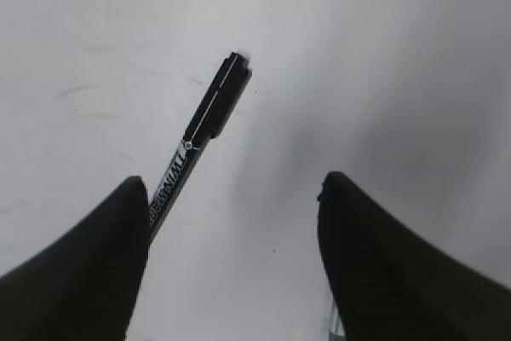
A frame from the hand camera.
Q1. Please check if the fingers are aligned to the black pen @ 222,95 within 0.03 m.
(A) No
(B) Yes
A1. B

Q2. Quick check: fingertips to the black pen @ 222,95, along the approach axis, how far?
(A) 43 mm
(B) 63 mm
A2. B

